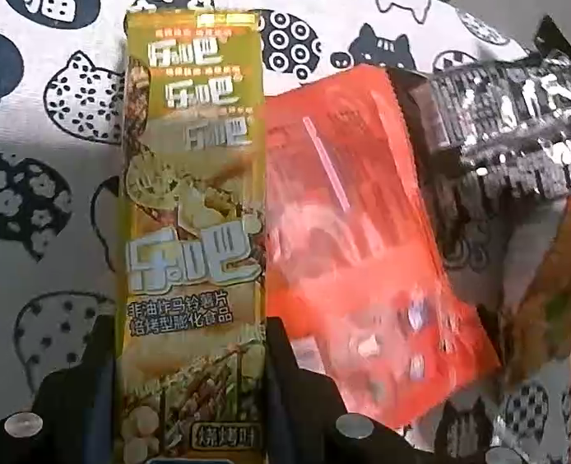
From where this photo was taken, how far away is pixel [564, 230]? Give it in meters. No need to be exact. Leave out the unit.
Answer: 0.21
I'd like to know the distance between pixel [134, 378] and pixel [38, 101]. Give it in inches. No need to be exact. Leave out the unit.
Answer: 4
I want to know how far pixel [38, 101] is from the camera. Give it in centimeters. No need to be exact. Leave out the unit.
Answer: 16
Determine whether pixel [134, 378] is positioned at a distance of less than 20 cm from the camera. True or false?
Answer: true
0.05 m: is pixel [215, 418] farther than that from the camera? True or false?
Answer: true
